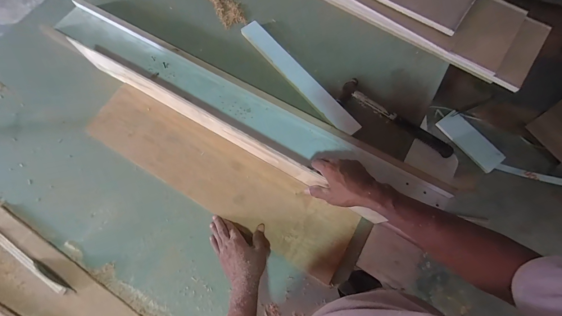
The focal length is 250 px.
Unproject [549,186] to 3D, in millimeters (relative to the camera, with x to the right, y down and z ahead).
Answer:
(1522, 160, 1428)

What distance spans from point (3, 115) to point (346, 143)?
954 millimetres

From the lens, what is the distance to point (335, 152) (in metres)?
0.626

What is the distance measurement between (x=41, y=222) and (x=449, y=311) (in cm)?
168.9

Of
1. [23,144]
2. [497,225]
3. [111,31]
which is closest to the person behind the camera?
[23,144]

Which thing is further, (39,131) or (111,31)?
(111,31)

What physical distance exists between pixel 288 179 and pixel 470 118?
5.187 ft

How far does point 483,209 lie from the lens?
1.432 metres

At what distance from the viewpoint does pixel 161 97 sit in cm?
67.7

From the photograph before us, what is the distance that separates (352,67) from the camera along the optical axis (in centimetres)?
85.5

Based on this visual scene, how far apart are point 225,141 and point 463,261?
0.537 meters

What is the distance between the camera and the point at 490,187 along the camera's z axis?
56.30 inches

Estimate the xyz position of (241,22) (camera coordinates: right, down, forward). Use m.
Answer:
(-0.125, -0.432, 0.805)

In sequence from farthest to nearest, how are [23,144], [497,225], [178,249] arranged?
[497,225] > [23,144] > [178,249]

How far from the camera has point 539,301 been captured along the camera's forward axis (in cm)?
26.2

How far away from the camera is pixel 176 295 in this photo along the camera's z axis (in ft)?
1.787

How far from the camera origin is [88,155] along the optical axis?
0.661 m

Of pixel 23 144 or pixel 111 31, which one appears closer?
pixel 23 144

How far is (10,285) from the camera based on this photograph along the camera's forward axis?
0.549 m

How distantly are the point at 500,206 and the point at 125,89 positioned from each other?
186.8cm

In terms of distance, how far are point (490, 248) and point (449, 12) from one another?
0.653 m

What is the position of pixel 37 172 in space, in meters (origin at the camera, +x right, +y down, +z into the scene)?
(-0.630, 0.039, 0.651)
